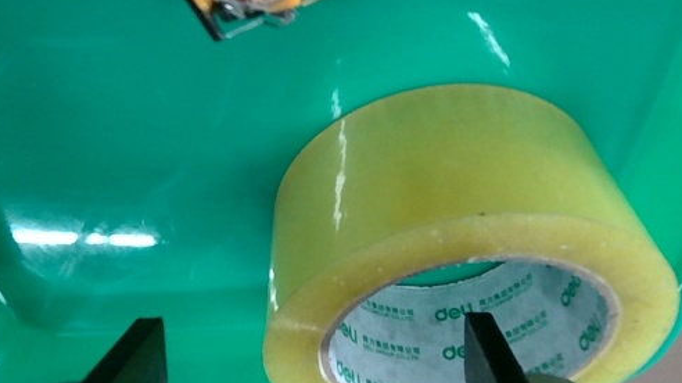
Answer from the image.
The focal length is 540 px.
[request] In order to align with the tape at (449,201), should the arm translate left or right? Reply in plain English.
[reply] The tape is positioned to the gripper's right.
[request] Does the green plastic tray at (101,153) sit on the left-hand side of the gripper in this picture? Return a boolean.
[reply] true
[request] The green plastic tray is how far from the camera? Roughly is fine. Reply in plain English.
[reply] From the viewpoint of this photo, the green plastic tray is 6 in away.
